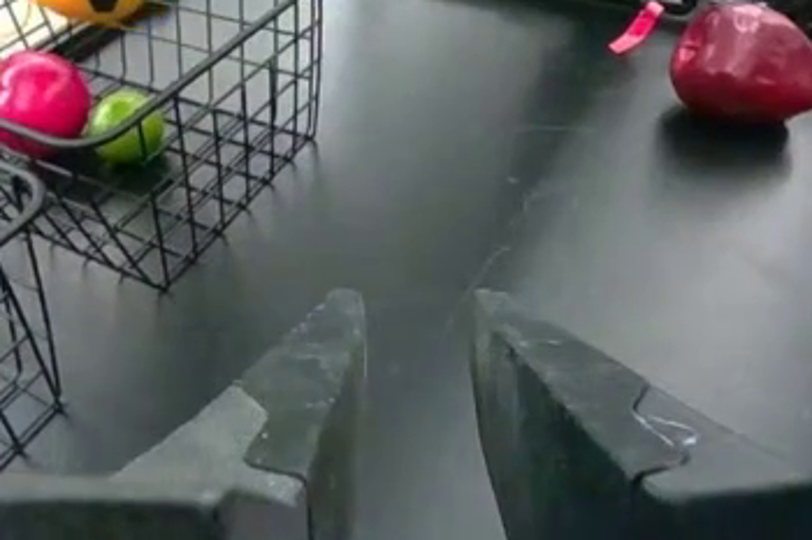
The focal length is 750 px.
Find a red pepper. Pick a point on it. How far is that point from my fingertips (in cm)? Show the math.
Where the fingertips would meet: pixel (419, 321), depth ≈ 11.0 cm
Red pepper: pixel (748, 68), depth ≈ 45.1 cm
Ahead = object depth - fingertip depth = 45.1 - 11.0 = 34.1 cm
Right of the fingertips ≈ 23.0 cm
Down from the fingertips ≈ -9.3 cm
Total distance = sqrt(ahead^2 + right^2 + down^2) = sqrt(34.1^2 + 23.0^2 + (-9.3)^2) = 42.2 cm
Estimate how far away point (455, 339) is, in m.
0.377
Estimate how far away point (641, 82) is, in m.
0.537
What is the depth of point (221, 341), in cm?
38.5
